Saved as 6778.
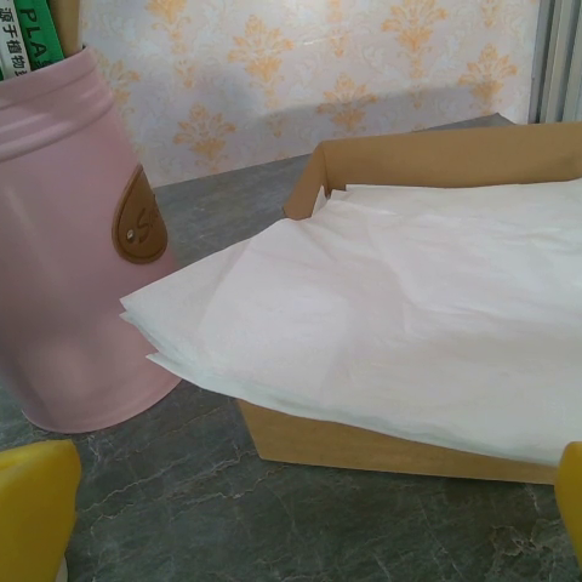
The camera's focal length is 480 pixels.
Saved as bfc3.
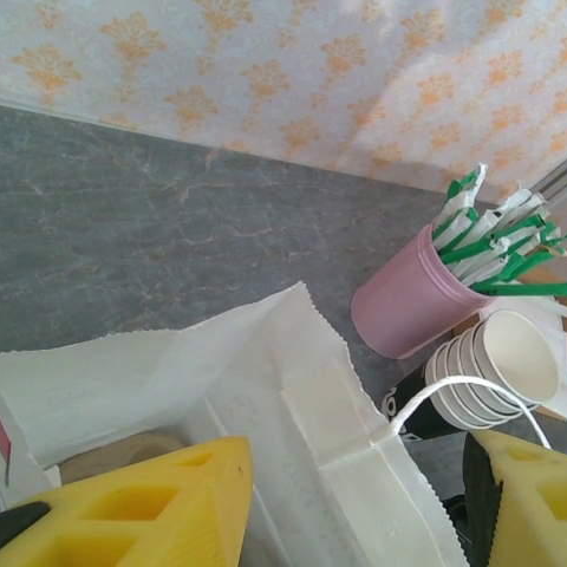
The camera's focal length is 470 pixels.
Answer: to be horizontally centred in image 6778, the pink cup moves right.
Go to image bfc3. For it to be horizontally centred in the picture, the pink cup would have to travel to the left.
